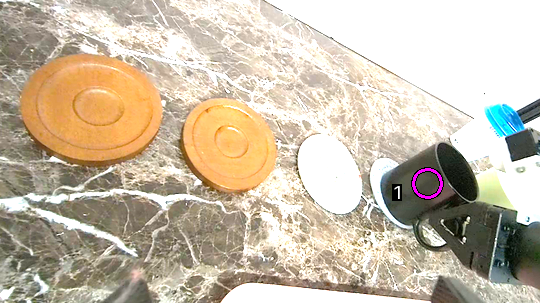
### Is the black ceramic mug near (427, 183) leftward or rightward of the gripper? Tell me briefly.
Right, that's it.

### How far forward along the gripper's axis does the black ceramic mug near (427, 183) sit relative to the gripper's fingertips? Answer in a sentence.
The black ceramic mug near (427, 183) is 235 mm ahead.

